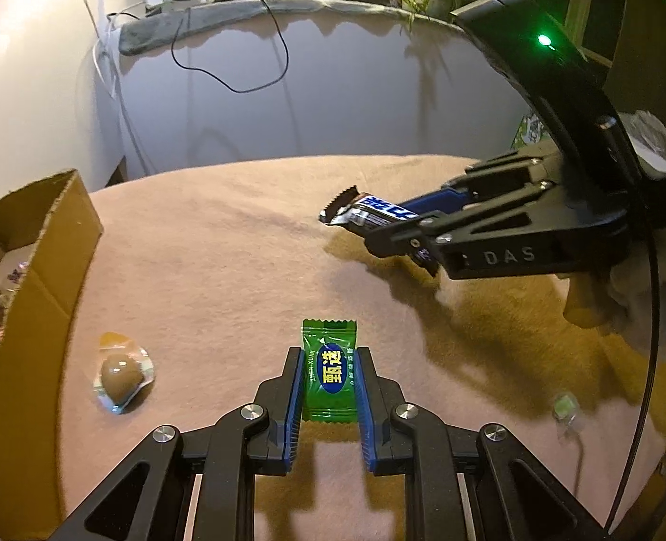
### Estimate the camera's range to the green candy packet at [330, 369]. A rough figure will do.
It's 12 centimeters away.

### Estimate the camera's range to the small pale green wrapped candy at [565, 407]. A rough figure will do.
It's 13 centimeters away.

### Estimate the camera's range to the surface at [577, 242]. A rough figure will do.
It's 7 centimeters away.

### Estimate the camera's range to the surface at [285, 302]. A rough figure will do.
It's 17 centimeters away.

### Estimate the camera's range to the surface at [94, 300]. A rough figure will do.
It's 15 centimeters away.

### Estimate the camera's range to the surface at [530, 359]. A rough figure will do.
It's 16 centimeters away.

